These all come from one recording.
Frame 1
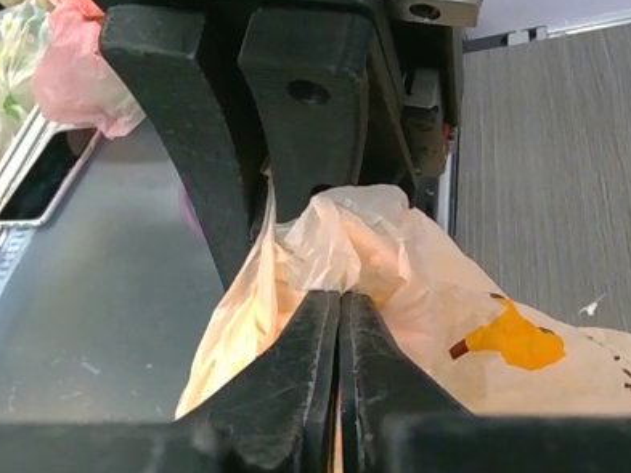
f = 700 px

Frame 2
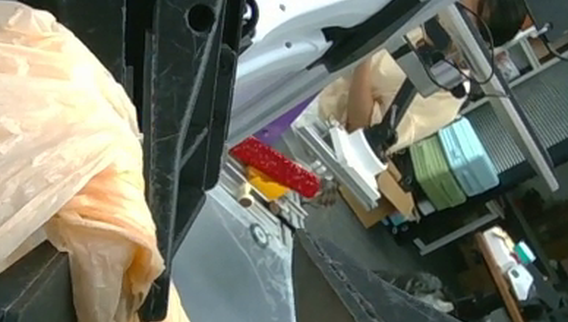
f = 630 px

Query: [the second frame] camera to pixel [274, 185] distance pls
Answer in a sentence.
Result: The scene depth at pixel [274, 185] is 1024 millimetres.
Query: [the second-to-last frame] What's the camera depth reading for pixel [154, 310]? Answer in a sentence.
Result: The scene depth at pixel [154, 310] is 630 millimetres.
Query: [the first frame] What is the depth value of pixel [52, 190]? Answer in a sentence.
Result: Pixel [52, 190] sits 805 millimetres from the camera.
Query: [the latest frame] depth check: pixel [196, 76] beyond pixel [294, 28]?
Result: No
